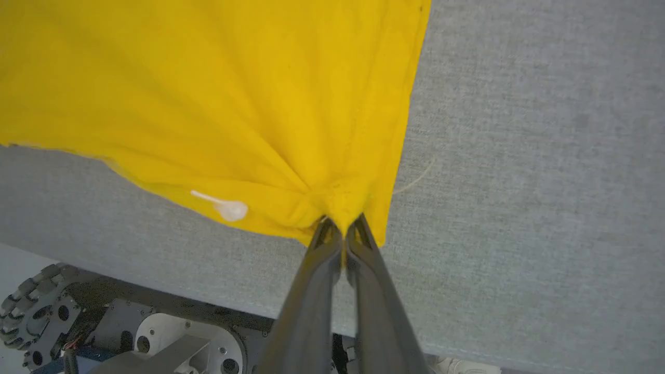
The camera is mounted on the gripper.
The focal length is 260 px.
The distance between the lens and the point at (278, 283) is 0.13 m.
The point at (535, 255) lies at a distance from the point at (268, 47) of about 0.15 m.
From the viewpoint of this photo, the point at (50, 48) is 0.13 m away.
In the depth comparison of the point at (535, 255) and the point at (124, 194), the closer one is the point at (535, 255).
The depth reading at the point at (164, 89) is 0.12 m.
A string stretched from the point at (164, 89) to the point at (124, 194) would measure 0.06 m.
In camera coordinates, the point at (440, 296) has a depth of 0.12 m.
